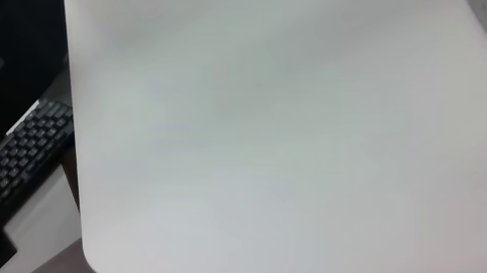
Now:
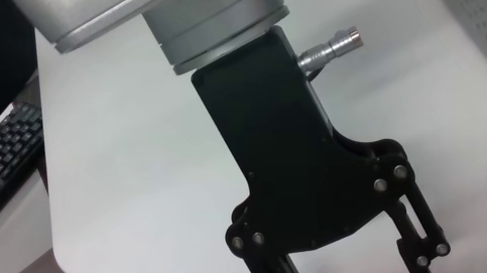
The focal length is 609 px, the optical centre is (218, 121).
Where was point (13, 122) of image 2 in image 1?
[39, 117]
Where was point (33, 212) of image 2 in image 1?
[56, 206]
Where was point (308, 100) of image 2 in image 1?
moved
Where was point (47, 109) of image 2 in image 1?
[79, 108]
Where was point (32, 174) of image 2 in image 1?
[56, 169]
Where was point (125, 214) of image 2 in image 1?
[154, 216]
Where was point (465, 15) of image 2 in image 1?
out of view
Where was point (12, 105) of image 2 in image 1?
[38, 101]
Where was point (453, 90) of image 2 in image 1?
[485, 109]
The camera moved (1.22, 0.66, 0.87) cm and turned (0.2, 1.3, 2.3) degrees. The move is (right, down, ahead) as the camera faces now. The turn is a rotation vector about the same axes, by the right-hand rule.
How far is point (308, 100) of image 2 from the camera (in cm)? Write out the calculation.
Same point in image 1: it moved, so can't triangulate
Depth by eye: about 21.0 cm
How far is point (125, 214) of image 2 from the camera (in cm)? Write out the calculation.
Same point in image 1: (154, 216)
Lens distortion: small
Without the rotation = (154, 216) rotated by (-0.2, -1.3, -2.3) degrees = (144, 221)
Disparity in x = 144 - 125 = 19 px
Pixels from centre = 144 - 218 = -74 px
Depth = (focal length * move right - pixels from centre * move ahead) / disparity = (609 * 1.22 - (-74) * 0.87) / 19 = (742.98 - (-64.38)) / 19 = 807.36 / 19 = 42.5 cm
